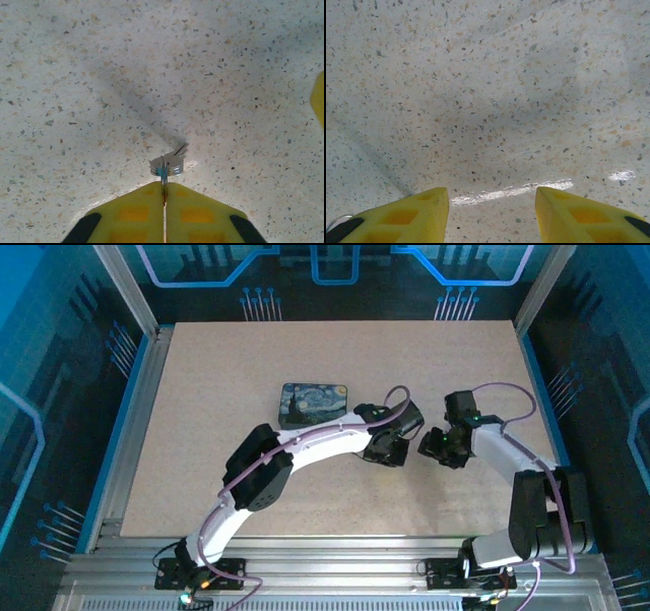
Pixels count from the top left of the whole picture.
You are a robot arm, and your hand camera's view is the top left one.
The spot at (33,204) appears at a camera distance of 11.6cm.
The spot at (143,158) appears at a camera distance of 12.4cm.
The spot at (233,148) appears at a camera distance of 13.5cm.
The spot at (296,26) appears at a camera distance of 12.6cm.
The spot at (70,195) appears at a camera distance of 11.9cm.
